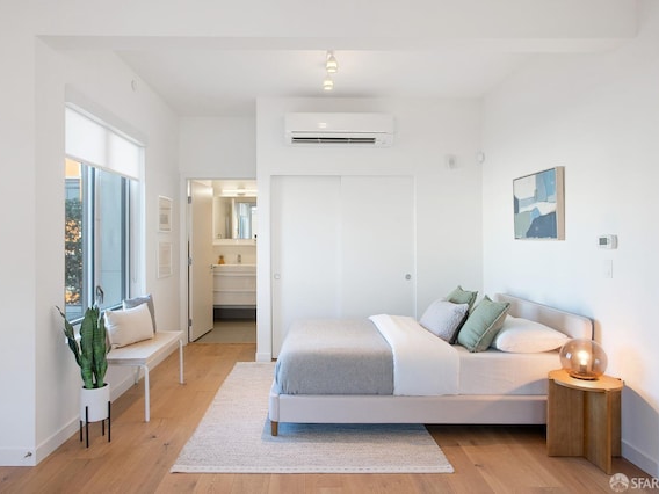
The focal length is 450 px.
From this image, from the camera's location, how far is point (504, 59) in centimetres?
373

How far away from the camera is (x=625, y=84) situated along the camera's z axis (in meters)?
2.66

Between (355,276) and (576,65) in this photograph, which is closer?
(576,65)

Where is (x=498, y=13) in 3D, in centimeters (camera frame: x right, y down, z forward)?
(95, -132, 256)

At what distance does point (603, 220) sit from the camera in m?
2.85

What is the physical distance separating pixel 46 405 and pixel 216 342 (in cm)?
294

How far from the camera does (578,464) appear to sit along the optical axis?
8.55ft

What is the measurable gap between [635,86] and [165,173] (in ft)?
13.6

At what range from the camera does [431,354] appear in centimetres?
285

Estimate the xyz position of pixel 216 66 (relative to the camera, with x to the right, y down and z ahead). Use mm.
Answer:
(-960, -1527, 3765)

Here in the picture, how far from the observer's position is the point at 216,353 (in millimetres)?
5004

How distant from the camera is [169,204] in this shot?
4950 mm

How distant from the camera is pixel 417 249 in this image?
15.6 ft

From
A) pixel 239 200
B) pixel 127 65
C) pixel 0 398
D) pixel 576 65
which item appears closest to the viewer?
pixel 0 398

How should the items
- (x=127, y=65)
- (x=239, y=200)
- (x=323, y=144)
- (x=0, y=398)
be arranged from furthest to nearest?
(x=239, y=200) > (x=323, y=144) > (x=127, y=65) > (x=0, y=398)

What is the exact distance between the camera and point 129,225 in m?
4.07

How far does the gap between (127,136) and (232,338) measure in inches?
117

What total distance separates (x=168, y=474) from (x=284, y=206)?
289cm

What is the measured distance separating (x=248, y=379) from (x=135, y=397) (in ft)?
3.12

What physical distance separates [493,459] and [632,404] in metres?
0.86

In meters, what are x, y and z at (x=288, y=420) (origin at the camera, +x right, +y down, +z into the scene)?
(-0.26, 1.10, 2.82)

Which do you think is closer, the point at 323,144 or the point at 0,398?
the point at 0,398
